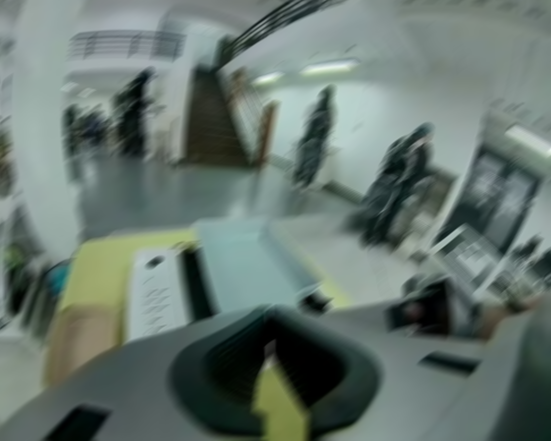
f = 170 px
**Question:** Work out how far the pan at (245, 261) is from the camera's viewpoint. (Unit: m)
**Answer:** 0.31

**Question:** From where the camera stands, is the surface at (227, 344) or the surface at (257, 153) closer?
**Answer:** surface at (227, 344)

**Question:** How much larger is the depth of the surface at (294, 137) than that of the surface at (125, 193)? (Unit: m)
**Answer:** 2.34

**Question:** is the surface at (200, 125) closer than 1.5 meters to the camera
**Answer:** No.

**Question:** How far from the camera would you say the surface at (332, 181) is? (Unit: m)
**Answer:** 3.25

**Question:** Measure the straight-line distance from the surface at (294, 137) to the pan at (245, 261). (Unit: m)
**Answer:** 4.01

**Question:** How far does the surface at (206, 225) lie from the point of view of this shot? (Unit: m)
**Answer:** 0.30

